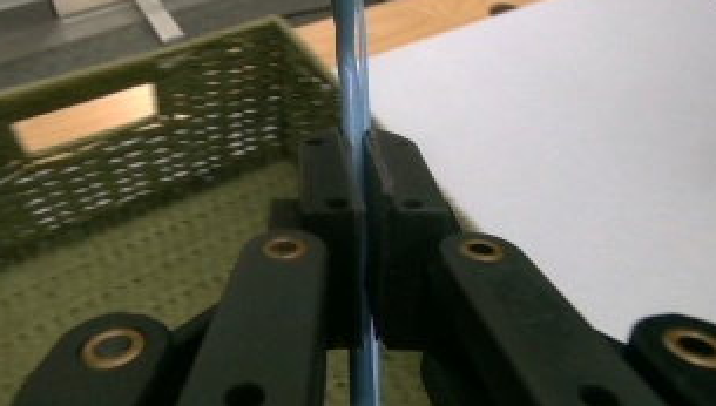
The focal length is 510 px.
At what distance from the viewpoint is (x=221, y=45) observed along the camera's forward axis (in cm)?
32.5

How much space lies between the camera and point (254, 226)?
0.352 m

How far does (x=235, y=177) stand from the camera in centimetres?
37.9

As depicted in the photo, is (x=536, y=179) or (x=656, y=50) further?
(x=656, y=50)

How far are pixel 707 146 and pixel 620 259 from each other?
0.180 meters

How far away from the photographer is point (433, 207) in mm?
88

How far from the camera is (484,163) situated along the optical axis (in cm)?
42.7

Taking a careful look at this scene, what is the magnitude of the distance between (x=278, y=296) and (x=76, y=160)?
0.987 ft

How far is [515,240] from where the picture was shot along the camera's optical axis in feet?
1.247

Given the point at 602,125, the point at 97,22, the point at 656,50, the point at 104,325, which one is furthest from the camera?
the point at 97,22

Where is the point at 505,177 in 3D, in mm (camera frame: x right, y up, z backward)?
(118, 20, -420)

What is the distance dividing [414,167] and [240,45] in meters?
0.265

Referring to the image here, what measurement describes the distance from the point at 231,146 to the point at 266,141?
0.029 m

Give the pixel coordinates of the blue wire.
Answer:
(358, 92)

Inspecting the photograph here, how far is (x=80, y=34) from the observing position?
1.599m

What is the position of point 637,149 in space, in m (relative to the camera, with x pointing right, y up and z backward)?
(0.243, 0.047, -0.463)

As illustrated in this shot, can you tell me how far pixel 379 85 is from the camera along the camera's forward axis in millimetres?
474

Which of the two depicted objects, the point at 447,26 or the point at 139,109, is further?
the point at 447,26
